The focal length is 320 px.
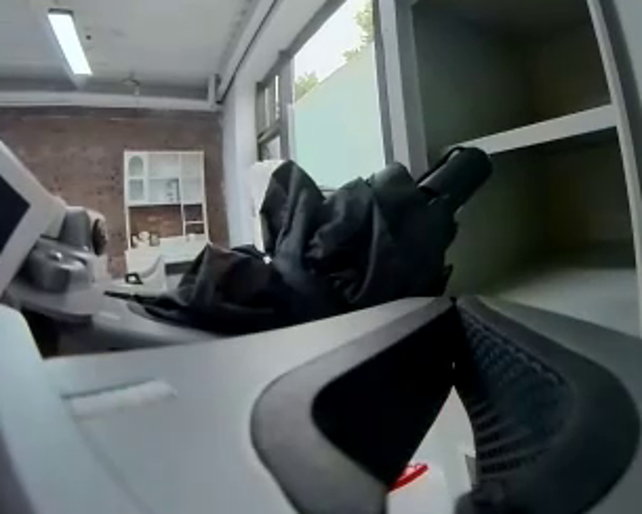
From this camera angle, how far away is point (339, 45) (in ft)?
6.06

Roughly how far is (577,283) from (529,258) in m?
0.17

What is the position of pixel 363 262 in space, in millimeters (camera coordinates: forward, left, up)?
(168, -21, -3)

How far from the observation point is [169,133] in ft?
13.18

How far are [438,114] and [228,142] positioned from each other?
3.89 m

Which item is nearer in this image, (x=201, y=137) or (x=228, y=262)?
(x=228, y=262)

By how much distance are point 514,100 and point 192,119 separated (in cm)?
439.9

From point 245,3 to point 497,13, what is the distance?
273.8 cm

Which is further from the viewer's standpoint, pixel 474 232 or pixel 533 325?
pixel 474 232

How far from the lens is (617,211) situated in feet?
1.33

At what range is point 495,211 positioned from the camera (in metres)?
0.45

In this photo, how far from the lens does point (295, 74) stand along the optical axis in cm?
258.2

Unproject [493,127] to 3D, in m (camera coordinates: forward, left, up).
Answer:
(0.414, -0.260, 0.192)

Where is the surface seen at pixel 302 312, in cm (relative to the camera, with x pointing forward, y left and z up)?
(17.0, 0.9, -2.7)

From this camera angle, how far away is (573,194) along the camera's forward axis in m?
0.47

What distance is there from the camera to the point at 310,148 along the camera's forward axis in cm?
244.1

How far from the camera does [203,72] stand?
3669mm

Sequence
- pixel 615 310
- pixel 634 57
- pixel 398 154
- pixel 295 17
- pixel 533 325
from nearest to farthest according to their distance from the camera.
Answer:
1. pixel 533 325
2. pixel 634 57
3. pixel 615 310
4. pixel 398 154
5. pixel 295 17

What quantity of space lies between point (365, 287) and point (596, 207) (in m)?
0.55

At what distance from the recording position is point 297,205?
0.629 ft

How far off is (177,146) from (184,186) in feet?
1.64

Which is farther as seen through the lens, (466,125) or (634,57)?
(466,125)

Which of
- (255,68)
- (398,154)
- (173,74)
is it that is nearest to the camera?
(398,154)
